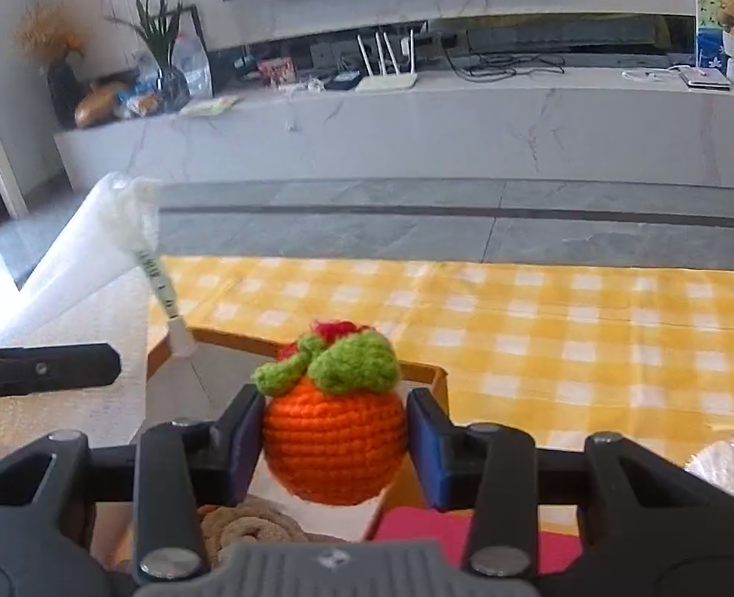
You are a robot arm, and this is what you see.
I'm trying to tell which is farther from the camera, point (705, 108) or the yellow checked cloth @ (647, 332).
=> Point (705, 108) is deeper.
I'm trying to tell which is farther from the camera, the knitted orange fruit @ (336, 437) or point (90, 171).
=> Point (90, 171) is deeper.
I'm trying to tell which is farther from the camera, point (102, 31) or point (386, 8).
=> Point (102, 31) is deeper.
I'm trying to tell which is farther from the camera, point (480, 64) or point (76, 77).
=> Point (76, 77) is deeper.
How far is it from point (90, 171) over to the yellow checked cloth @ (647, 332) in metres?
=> Roughly 2.47m in a straight line.
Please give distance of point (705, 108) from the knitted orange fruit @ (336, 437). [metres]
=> Around 1.64m, point to point.
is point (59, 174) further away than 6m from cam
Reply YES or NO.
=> NO
